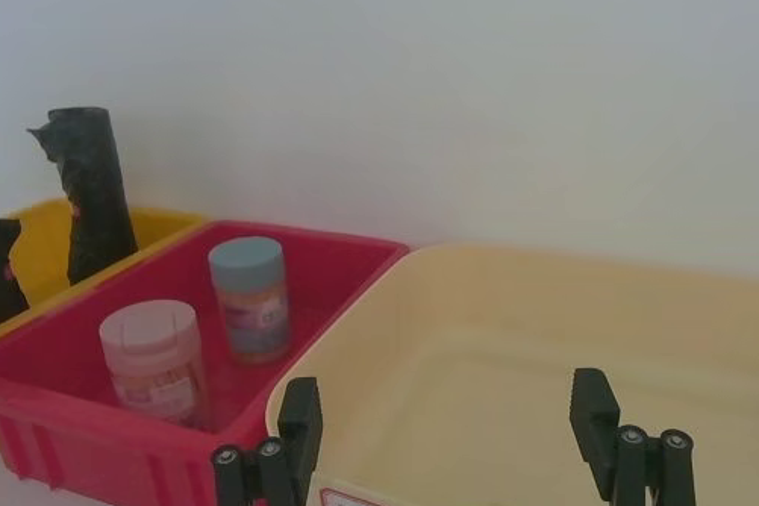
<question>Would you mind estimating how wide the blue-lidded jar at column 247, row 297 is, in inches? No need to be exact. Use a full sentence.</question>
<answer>From the image, the width of the blue-lidded jar at column 247, row 297 is estimated at 2 in.</answer>
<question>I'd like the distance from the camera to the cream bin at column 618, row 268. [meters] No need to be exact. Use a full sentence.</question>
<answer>From the lens, the cream bin at column 618, row 268 is about 0.40 m away.</answer>
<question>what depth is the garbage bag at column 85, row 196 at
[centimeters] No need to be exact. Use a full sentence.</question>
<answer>The garbage bag at column 85, row 196 appears at a camera distance of 45 cm.</answer>
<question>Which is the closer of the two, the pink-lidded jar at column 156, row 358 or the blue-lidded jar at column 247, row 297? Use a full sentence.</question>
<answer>Of the pink-lidded jar at column 156, row 358 and the blue-lidded jar at column 247, row 297, the one in front from the camera's view is the pink-lidded jar.</answer>
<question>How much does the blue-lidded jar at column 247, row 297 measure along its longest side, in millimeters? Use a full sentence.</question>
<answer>At full length, the blue-lidded jar at column 247, row 297 measures close to 87 mm.</answer>
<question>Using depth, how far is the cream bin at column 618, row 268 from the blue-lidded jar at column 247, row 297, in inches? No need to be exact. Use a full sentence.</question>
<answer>From the cream bin at column 618, row 268 to the blue-lidded jar at column 247, row 297 it is 10 in.</answer>
